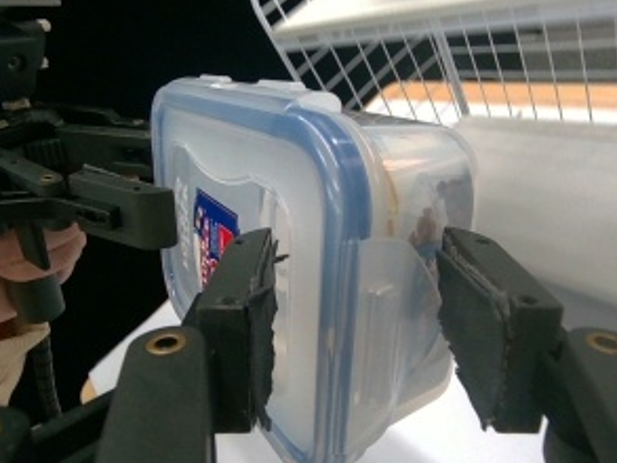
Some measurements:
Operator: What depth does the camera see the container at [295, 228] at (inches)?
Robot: 4.0 inches
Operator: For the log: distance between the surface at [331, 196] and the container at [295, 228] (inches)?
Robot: 0.7 inches
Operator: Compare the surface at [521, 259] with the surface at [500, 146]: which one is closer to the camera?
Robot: the surface at [521, 259]
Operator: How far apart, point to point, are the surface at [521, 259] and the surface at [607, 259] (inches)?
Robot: 2.1 inches
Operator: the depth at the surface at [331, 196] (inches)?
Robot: 3.4 inches
